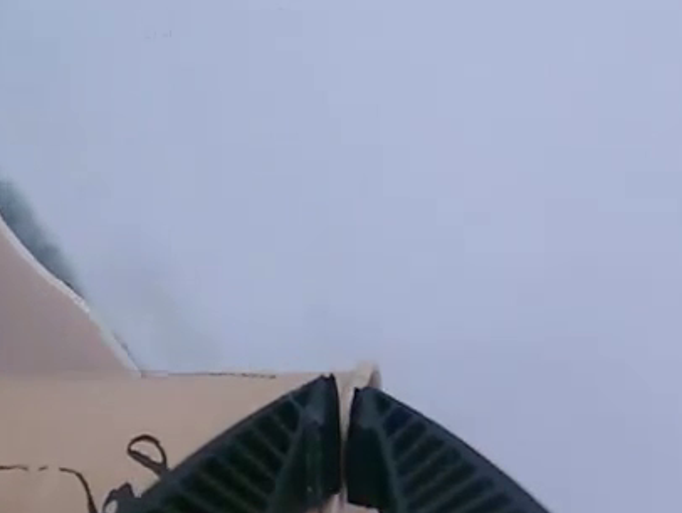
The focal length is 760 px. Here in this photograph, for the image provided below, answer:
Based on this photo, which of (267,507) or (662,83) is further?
(662,83)

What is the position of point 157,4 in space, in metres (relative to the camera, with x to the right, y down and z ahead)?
(-0.087, -0.119, 0.367)

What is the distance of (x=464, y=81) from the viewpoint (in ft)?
1.091

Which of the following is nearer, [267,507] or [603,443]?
[267,507]

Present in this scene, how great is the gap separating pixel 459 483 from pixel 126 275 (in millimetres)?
341

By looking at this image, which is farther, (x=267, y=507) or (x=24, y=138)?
(x=24, y=138)

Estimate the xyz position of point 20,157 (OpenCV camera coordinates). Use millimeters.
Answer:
(-168, -52, 414)

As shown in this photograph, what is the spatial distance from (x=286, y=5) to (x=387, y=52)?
51 mm

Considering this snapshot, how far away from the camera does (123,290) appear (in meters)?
0.419

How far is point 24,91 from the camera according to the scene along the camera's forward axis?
1.323ft

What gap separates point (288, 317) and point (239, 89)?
0.114 m

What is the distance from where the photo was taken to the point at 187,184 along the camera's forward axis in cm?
39.1

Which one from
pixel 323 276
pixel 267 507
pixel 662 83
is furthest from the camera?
pixel 323 276

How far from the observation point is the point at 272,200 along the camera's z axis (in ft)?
1.234

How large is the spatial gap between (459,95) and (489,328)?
4.32 inches

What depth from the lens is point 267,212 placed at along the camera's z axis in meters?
0.378

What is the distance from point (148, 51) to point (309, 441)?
0.995 feet

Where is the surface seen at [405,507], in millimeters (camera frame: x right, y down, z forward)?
(8, 32, 98)

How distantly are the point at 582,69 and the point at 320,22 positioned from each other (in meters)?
0.118

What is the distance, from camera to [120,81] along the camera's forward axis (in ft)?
1.271

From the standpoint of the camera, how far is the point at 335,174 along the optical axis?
36.3cm

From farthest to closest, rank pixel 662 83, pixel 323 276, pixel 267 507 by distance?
pixel 323 276 > pixel 662 83 > pixel 267 507

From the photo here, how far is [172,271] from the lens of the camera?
40.6cm
